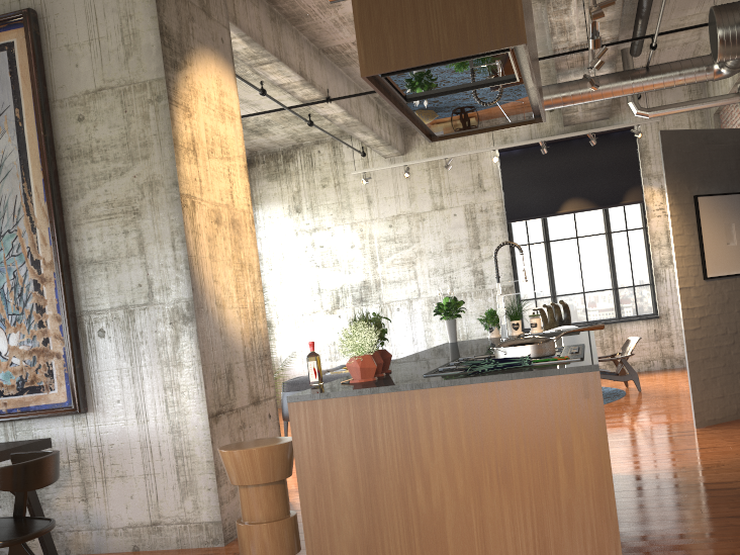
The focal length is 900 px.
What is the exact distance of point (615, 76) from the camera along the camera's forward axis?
1267cm

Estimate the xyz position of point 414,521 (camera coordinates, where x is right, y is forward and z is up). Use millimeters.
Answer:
(180, 3528, -971)

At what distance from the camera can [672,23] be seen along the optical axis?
44.0 feet

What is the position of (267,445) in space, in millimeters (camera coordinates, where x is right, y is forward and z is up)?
(-520, 4484, -851)

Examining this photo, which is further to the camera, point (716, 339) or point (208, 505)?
point (716, 339)

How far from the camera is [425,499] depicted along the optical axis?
352cm

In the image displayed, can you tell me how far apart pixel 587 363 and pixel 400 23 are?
1529 mm

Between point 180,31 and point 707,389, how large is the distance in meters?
6.38

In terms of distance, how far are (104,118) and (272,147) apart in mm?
11480

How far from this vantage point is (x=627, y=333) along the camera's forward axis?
16.6 m

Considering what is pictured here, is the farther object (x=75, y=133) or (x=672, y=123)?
(x=672, y=123)

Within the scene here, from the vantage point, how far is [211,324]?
687 cm

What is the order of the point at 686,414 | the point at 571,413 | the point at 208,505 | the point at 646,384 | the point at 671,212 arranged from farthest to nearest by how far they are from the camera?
the point at 646,384 > the point at 686,414 > the point at 671,212 > the point at 208,505 > the point at 571,413

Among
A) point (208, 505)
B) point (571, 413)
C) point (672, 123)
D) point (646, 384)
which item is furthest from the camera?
point (672, 123)

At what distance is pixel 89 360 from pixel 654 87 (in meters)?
8.96

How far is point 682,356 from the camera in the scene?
53.8ft

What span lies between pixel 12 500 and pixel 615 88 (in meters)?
9.50

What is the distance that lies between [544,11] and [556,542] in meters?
9.86

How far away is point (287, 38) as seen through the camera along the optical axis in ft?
35.9

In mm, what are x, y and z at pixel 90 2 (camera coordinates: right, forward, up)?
(-2116, 6843, 2075)

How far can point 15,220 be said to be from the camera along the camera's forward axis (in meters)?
6.90

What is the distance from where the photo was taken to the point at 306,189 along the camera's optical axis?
18120 millimetres

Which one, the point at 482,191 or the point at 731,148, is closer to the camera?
the point at 731,148
